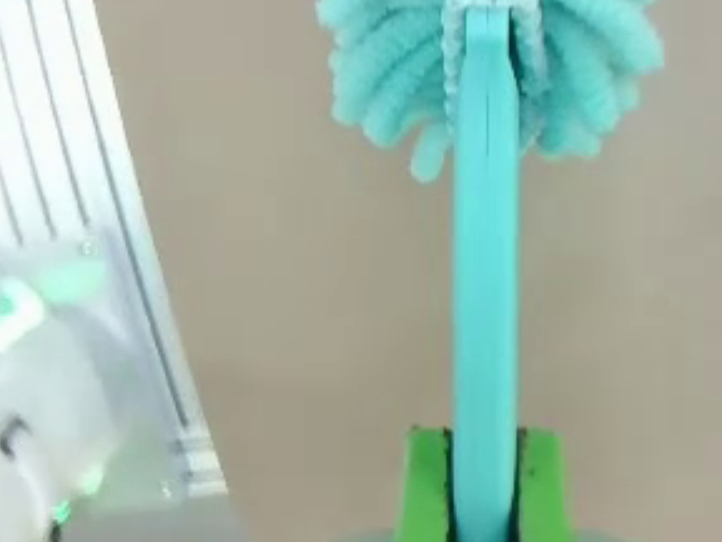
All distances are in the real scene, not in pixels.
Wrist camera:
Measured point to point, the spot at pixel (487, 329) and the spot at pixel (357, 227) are 38.5 cm apart.
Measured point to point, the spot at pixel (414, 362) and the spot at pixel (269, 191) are 13.2 cm apart.
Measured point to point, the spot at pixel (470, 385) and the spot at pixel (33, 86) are 59.2 cm apart.
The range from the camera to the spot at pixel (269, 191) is 50.7 cm.
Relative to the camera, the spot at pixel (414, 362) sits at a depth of 53.5 cm.
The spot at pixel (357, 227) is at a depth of 51.0 cm.
